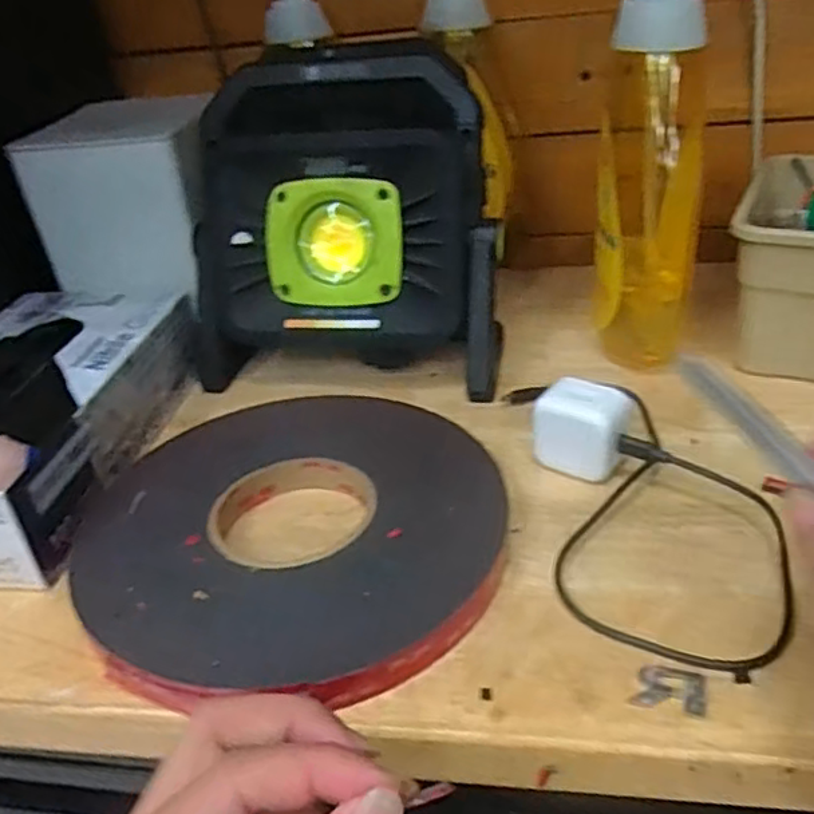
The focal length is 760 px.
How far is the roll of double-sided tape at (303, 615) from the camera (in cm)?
38.1
